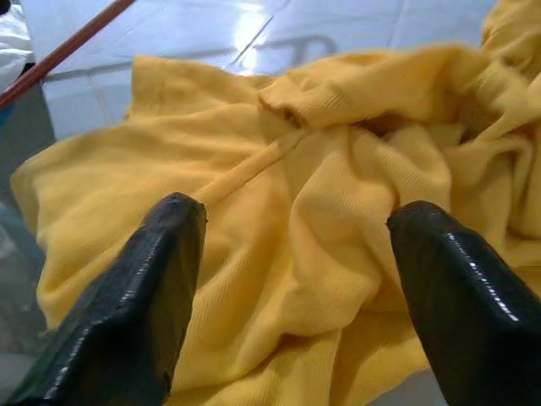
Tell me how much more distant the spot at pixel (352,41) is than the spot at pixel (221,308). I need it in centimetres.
16.5 centimeters

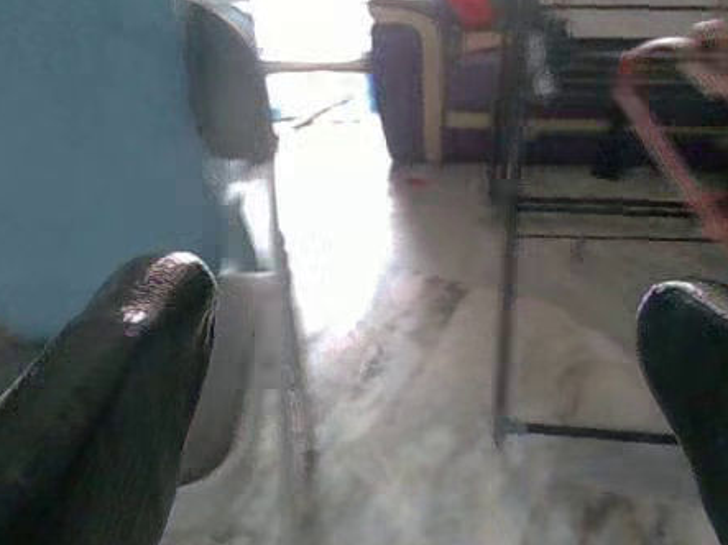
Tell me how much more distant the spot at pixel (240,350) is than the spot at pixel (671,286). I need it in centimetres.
61.2 centimeters

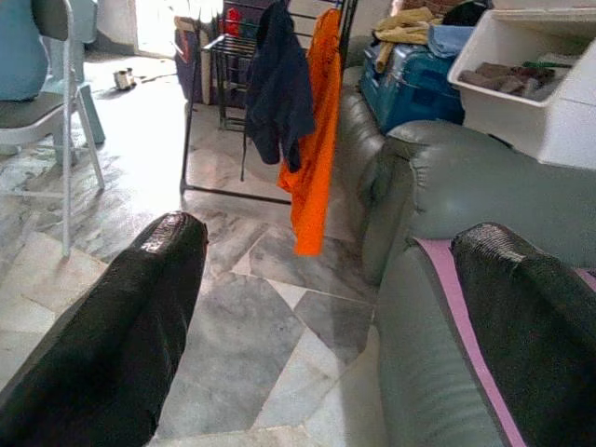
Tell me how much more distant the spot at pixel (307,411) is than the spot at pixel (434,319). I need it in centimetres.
24.2 centimeters

